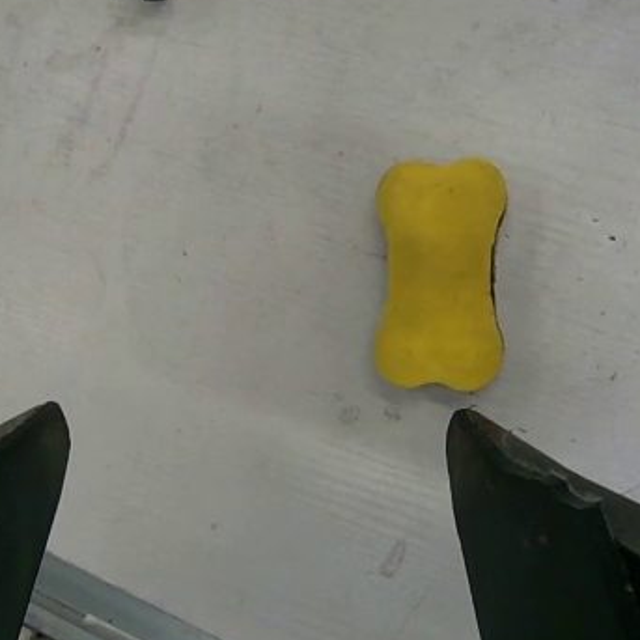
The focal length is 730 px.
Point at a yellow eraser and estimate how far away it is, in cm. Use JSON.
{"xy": [439, 275], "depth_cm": 22.9}
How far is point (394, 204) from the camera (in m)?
0.23
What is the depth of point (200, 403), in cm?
27.5
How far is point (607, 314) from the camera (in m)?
0.23
